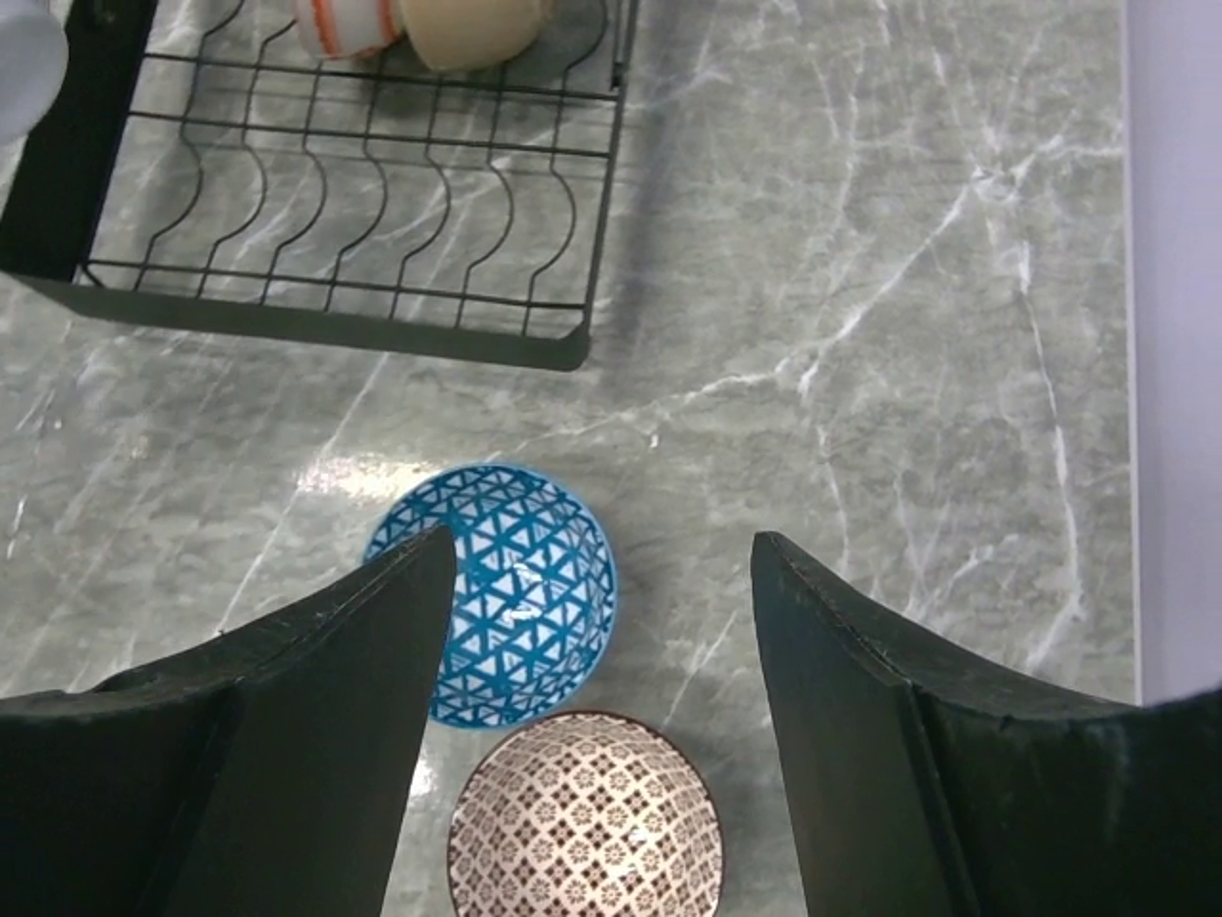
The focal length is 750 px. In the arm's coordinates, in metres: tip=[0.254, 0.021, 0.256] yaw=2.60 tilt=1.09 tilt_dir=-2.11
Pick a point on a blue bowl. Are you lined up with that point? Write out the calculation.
Blue bowl: pixel (531, 621)
Going straight down, the gripper lands at: (630, 589)
Gap right in the picture ≈ -0.049 m
Gap up in the picture ≈ -0.016 m
Picture right, in the arm's axes = (cos(yaw), sin(yaw)) = (cos(2.60), sin(2.60)) = (-0.857, 0.516)
Picture up, in the arm's axes = (-sin(yaw), cos(yaw)) = (-0.516, -0.857)
Move = gap right × picture right + gap up × picture up = -0.049 × (-0.857, 0.516) + (-0.016) × (-0.516, -0.857) = (0.050, -0.012) m
Goal = tip + move = (0.254, 0.021) + (0.050, -0.012) = (0.304, 0.009) m
Length of the move = √(0.050² + (-0.012)²) = 0.051 m
Lined up (within 0.02 m)? 0.051 ≥ 0.02, so no
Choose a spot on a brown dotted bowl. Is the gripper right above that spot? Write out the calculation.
Brown dotted bowl: pixel (587, 816)
Going straight down, the gripper lands at: (630, 589)
Gap right in the picture ≈ -0.018 m
Gap up in the picture ≈ -0.102 m
Picture right, in the arm's axes = (cos(yaw), sin(yaw)) = (cos(2.60), sin(2.60)) = (-0.857, 0.516)
Picture up, in the arm's axes = (-sin(yaw), cos(yaw)) = (-0.516, -0.857)
Move = gap right × picture right + gap up × picture up = -0.018 × (-0.857, 0.516) + (-0.102) × (-0.516, -0.857) = (0.068, 0.078) m
Goal = tip + move = (0.254, 0.021) + (0.068, 0.078) = (0.322, 0.099) m
Length of the move = √(0.068² + 0.078²) = 0.103 m
Lined up (within 0.02 m)? 0.103 ≥ 0.02, so no
